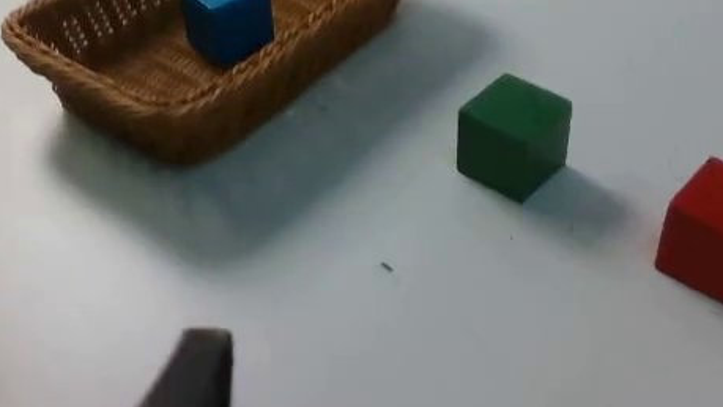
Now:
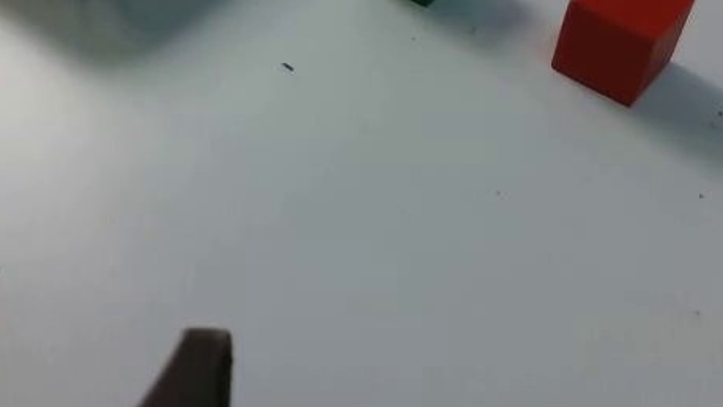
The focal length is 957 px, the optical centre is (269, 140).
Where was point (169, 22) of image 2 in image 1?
[270, 221]
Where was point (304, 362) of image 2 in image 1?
out of view
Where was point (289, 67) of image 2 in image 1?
[388, 267]
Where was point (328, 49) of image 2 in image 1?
[426, 248]
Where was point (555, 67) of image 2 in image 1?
[658, 267]
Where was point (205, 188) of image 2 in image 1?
[309, 394]
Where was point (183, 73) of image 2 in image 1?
[284, 272]
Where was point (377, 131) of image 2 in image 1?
[479, 335]
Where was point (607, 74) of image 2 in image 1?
[712, 278]
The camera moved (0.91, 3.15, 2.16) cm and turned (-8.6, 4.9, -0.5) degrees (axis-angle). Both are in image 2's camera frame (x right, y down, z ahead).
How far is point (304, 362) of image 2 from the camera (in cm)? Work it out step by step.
Same point in image 1: out of view, so can't triangulate
Depth by eye ≈ 43.6 cm
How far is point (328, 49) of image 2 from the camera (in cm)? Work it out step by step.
Same point in image 1: (426, 248)
Lens distortion: small
With the camera's turn undone = (426, 248) rotated by (8.6, -4.9, 0.5) degrees = (342, 104)
Disparity in y = 104 - 49 = 55 px
Pixels from centre = 104 - 140 = -36 px
Depth = (focal length × move down - pixels from centre × move ahead) / disparity = (957 × 3.15 - (-36) × 2.16) / 55 = (3014.55 - (-77.76)) / 55 = 3092.31 / 55 = 56.2 cm
